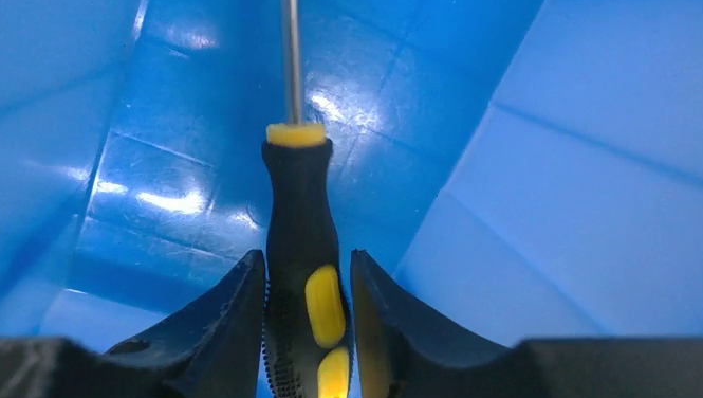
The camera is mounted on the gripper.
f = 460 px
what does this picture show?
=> it's a close-up of a screwdriver with a black and yellow handle between two dark gripper fingers, with a shiny blue bin behind it.
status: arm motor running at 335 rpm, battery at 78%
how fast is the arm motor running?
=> the arm motor is running at 335 rpm.
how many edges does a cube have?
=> a cube has 12 edges.
I'd like the distance from the camera to the point at [400, 199]. In cm, please. Leave out the unit.
=> 18.6
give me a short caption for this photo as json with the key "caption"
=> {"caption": "a gripper at a screwdriver's handle in a blue bin"}
From the camera's point of view, is the small screwdriver at [303, 264] or the point at [318, 0] farther away?
=> point at [318, 0]
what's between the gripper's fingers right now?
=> the black and yellow handle of a screwdriver is between the fingers.
